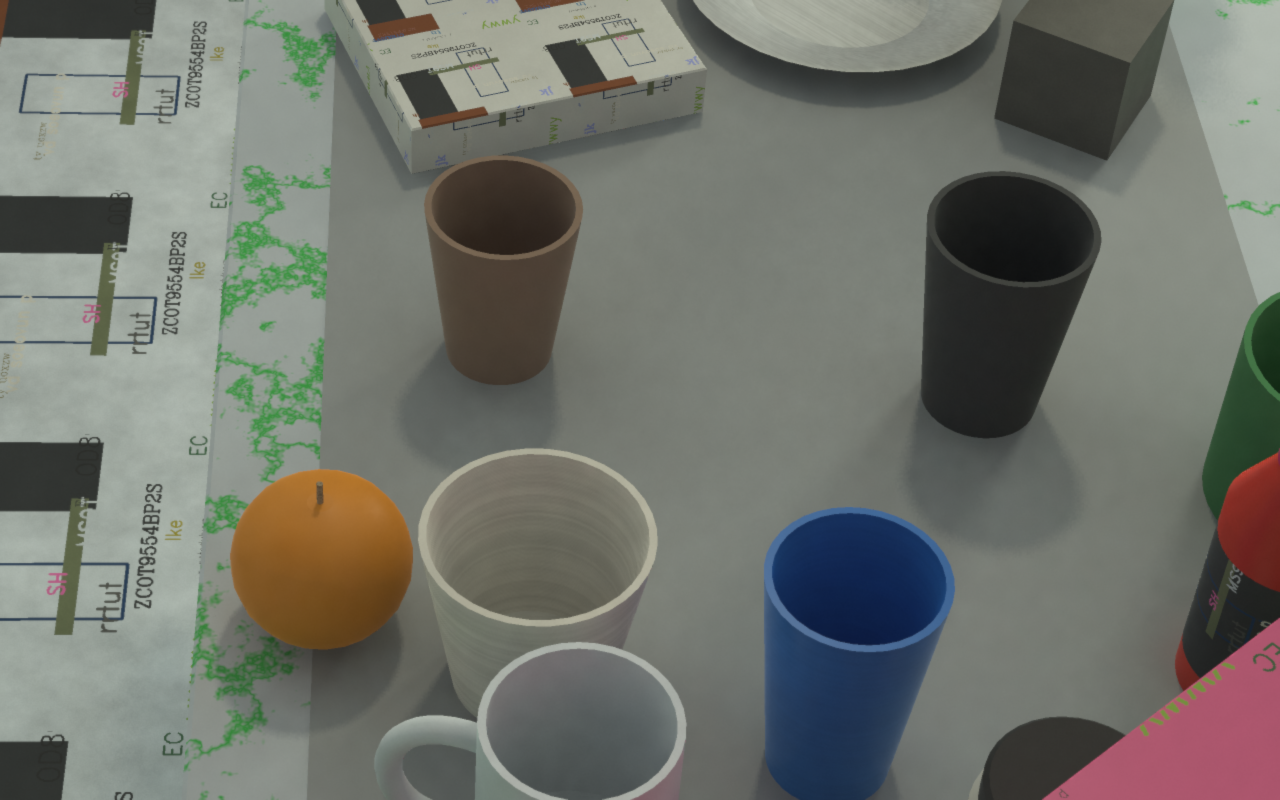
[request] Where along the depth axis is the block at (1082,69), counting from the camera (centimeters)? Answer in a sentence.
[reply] I'd estimate 127.1 centimetres.
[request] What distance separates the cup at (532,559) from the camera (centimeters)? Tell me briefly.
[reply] Close to 105.4 centimetres.
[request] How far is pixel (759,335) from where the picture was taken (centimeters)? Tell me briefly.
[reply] About 119.6 centimetres.
